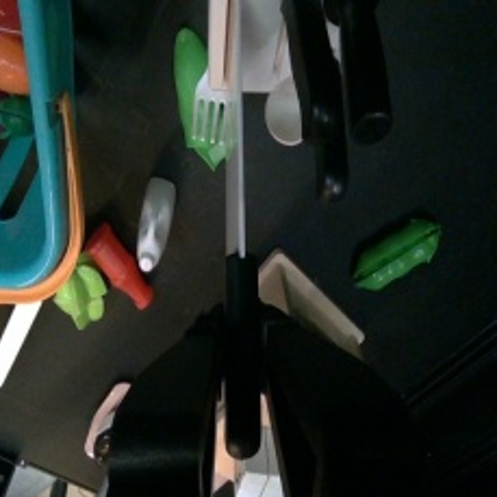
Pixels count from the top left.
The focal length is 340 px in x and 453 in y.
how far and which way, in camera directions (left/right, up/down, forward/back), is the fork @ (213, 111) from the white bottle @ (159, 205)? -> Right by 0.05 m; up by 0.05 m; back by 0.02 m.
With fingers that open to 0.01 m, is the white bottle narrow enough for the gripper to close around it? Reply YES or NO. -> NO.
